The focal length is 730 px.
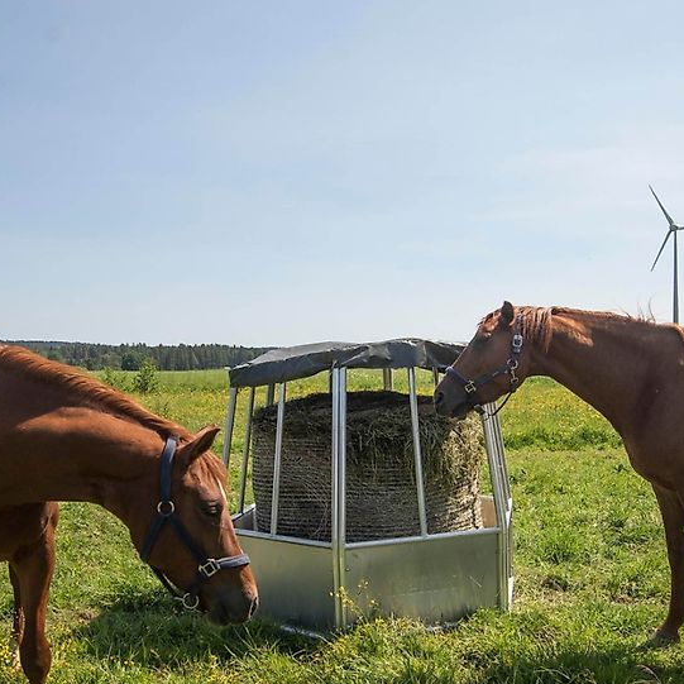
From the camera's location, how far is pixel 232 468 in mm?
12486

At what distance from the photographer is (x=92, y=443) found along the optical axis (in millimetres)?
3113

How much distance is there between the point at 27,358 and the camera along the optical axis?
3464 millimetres

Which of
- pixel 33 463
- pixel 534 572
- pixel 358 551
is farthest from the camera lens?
pixel 534 572

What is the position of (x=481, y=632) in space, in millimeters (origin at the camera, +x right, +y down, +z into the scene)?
(989, 2081, 5181)

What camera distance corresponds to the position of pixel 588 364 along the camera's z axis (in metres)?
5.40

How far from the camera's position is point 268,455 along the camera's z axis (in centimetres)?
619

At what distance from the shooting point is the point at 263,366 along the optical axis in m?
5.62

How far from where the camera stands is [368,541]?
543cm

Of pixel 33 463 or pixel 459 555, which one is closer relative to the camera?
pixel 33 463

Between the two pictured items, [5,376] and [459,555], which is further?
[459,555]

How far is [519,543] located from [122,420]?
5.59 metres

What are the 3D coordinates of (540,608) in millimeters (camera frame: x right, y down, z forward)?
(1570, 2126, 5807)

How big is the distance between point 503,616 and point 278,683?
1.97 m

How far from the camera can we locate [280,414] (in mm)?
5663

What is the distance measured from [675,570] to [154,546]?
13.4 feet

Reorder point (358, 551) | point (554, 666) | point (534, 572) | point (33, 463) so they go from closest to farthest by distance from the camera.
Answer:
point (33, 463) < point (554, 666) < point (358, 551) < point (534, 572)

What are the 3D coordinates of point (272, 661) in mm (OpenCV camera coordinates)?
(-451, 2080, 4610)

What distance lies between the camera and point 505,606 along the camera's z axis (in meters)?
5.70

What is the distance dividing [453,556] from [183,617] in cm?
214

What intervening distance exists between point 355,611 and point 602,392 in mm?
2366

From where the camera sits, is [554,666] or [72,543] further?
[72,543]

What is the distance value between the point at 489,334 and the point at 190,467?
3044 millimetres
